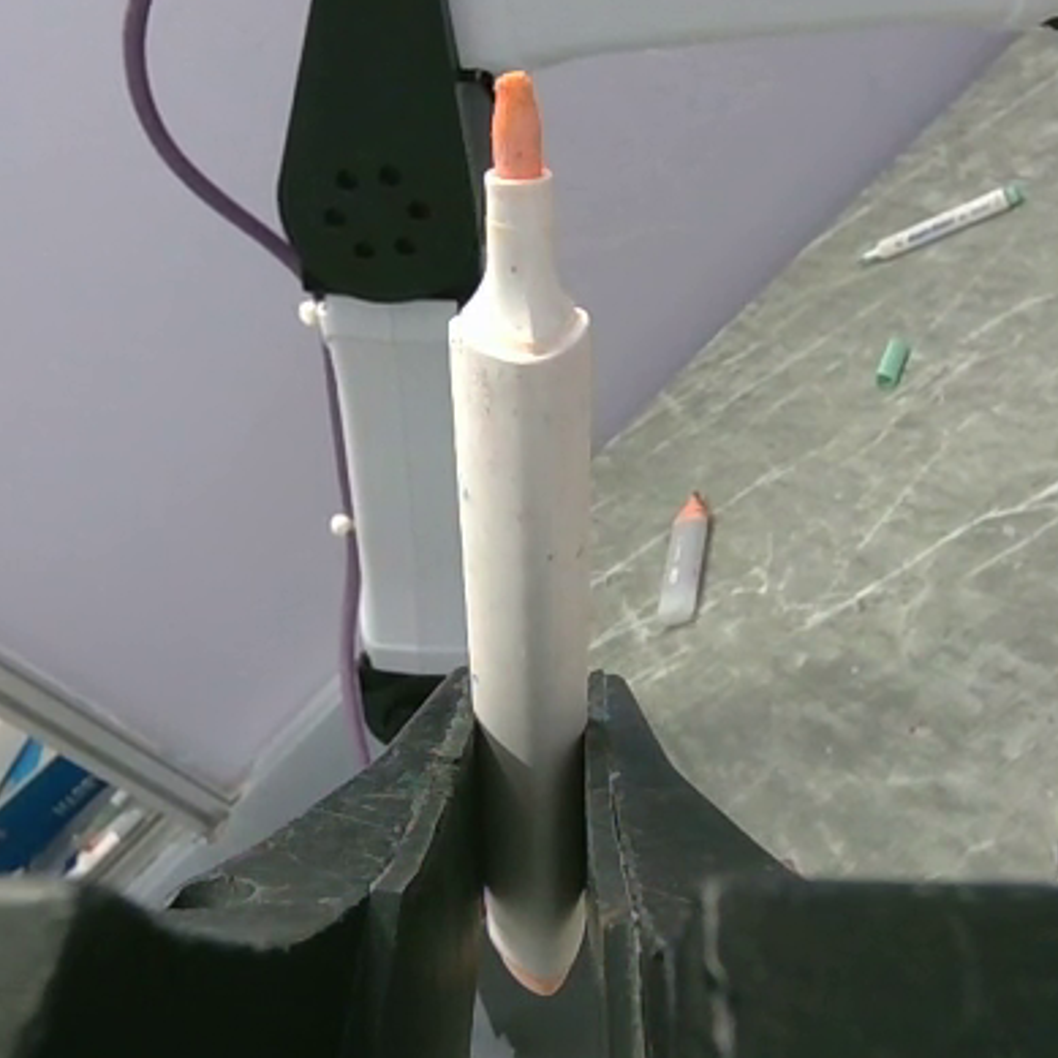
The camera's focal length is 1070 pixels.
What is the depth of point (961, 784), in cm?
44.4
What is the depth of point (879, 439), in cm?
61.8
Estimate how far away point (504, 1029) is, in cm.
51.7
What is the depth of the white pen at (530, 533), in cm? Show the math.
Real size ≈ 1.2 cm
Edge pixels: (461, 533), (588, 533)
Size in pixels = 588 - 461 = 127 px
Depth = focal length * real size / size in pixels = 1070 * 1.2 / 127 = 10.1 cm
